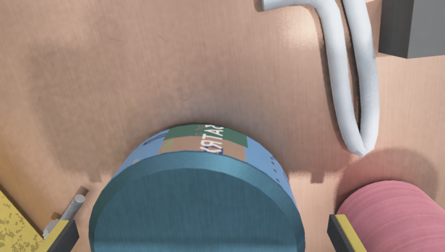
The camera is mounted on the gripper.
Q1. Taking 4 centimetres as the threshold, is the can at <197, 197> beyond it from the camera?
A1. yes

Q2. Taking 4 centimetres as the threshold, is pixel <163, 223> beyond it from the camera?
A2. yes

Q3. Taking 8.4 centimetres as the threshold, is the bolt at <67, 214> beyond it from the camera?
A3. yes

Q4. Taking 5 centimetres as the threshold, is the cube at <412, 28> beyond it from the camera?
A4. yes

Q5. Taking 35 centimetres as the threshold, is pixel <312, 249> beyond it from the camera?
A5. no

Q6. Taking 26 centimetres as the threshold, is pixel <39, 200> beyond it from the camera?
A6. no

